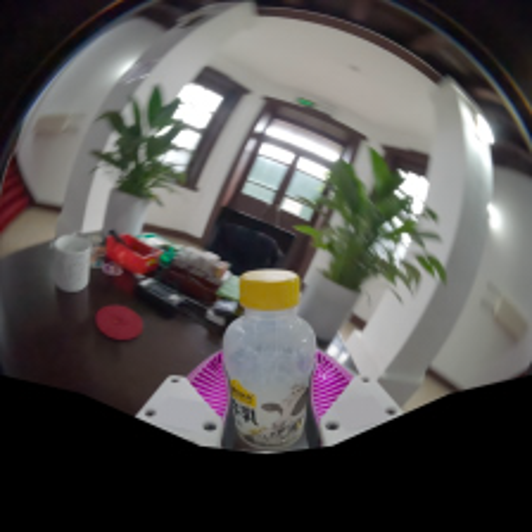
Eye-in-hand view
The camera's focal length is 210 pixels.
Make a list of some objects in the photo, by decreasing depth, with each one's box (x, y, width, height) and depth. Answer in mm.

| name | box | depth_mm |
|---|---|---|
| black office chair | [209, 223, 74, 53] | 981 |
| green potted plant | [294, 150, 152, 192] | 507 |
| green potted plant | [93, 86, 92, 149] | 437 |
| red plastic basket | [107, 235, 55, 41] | 421 |
| red round coaster | [95, 306, 47, 34] | 262 |

